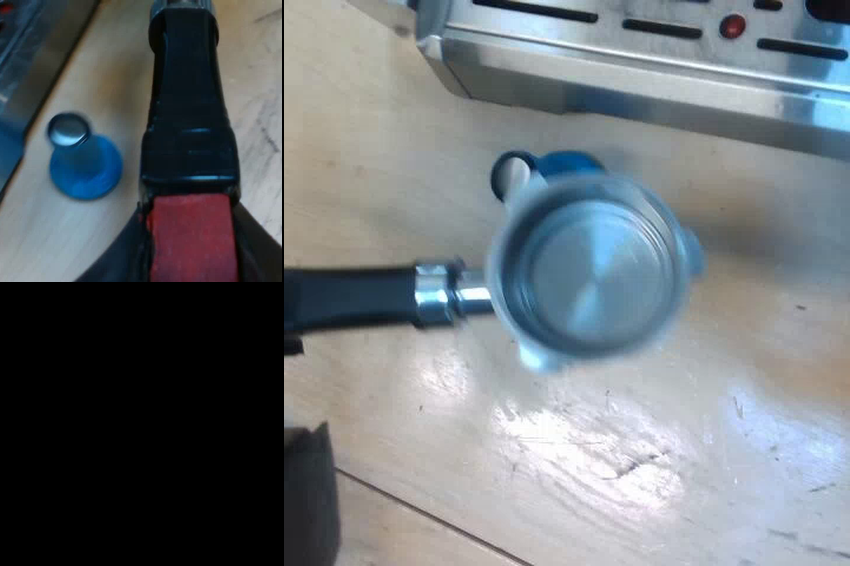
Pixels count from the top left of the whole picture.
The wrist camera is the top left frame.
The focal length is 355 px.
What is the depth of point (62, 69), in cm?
29.6
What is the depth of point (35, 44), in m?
0.241
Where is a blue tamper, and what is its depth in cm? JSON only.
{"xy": [84, 155], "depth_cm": 21.2}
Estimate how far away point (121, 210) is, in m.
0.255
